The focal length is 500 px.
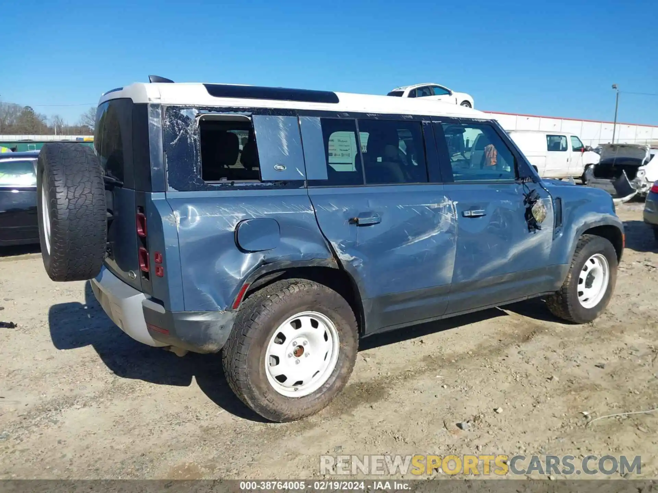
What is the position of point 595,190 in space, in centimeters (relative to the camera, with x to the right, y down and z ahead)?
(261, -55, 493)

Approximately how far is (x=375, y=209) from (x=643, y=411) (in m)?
2.28

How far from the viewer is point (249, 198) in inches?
120

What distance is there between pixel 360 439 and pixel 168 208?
5.92 ft

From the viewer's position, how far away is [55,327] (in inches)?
195

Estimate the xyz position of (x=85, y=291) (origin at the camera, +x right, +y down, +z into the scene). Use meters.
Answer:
(-2.93, 0.54, 6.06)

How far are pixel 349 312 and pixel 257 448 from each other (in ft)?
3.39

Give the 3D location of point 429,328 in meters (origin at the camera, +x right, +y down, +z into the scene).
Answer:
(0.99, 0.81, 4.99)

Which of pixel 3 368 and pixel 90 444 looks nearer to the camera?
pixel 90 444

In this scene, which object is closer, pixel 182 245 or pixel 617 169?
pixel 182 245

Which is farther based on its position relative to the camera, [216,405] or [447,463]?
[216,405]

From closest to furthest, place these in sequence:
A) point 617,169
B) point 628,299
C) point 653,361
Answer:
point 653,361
point 628,299
point 617,169

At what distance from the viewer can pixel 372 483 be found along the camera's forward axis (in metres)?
2.73

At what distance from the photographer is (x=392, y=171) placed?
12.2 ft

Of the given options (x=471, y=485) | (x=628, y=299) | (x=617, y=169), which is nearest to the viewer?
(x=471, y=485)

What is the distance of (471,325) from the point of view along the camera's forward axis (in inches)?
199

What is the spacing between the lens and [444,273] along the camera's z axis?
152 inches

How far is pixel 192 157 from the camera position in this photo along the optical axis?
2.93 meters

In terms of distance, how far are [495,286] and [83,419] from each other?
10.7 feet

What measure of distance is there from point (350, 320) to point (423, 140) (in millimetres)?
1518

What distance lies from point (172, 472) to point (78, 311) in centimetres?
323

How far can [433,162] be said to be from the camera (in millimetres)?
3896

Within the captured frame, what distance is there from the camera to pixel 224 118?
3.07 metres
